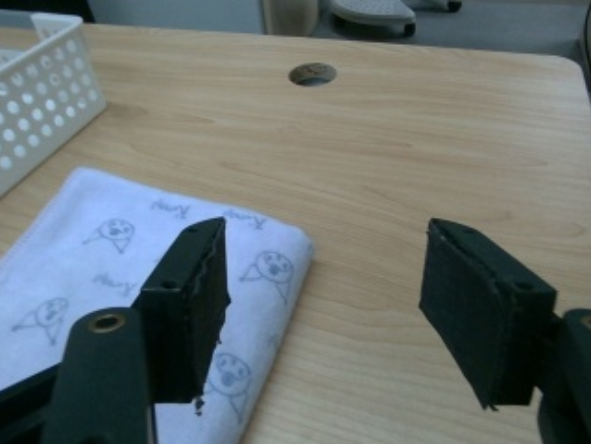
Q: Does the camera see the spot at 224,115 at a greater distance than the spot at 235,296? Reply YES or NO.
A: YES
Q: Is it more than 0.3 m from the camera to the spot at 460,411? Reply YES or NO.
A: NO
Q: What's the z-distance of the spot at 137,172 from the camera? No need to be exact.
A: It's 0.32 m away.
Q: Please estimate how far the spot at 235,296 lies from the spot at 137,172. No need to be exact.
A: I get 0.18 m.
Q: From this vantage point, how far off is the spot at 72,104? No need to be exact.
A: 0.35 m from the camera.
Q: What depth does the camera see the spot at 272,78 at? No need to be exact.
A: That's 0.41 m.
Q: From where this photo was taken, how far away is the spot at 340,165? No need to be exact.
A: That's 0.31 m.
